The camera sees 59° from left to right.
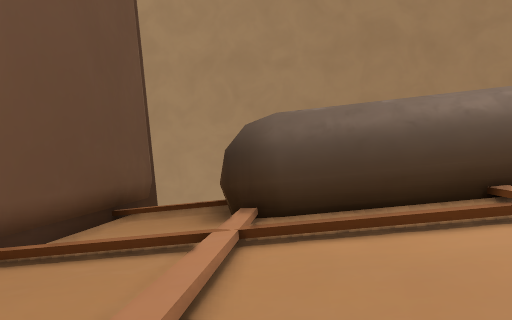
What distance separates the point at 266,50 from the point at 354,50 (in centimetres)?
86.7

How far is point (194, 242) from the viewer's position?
35.2 cm

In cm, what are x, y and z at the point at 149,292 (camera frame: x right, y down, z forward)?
(-4.5, 5.6, 19.3)

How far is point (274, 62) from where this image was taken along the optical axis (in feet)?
14.964

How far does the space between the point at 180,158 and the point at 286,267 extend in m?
4.469

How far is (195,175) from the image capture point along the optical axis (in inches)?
182.95

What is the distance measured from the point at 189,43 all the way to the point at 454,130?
4.417 meters

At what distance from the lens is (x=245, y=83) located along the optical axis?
4.591 meters

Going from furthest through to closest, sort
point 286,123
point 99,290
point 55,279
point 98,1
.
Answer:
point 98,1
point 286,123
point 55,279
point 99,290

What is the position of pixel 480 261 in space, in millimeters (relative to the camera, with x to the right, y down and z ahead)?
(114, 52, 233)

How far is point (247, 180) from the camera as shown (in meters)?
0.497

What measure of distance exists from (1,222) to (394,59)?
4451 mm

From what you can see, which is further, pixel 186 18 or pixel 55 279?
pixel 186 18

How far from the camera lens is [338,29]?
177.06 inches

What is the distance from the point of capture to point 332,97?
4507 millimetres

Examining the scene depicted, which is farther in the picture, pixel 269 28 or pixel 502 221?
pixel 269 28

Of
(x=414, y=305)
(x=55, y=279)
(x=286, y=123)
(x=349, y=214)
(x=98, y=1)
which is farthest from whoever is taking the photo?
(x=98, y=1)

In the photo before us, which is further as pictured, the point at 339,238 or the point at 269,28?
the point at 269,28

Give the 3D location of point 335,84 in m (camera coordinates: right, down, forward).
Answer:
(0.785, -0.745, 4.504)

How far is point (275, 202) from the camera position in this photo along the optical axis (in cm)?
49.2

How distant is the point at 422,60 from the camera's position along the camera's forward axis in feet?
14.504

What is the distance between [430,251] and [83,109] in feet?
1.565

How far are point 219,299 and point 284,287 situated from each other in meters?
0.032
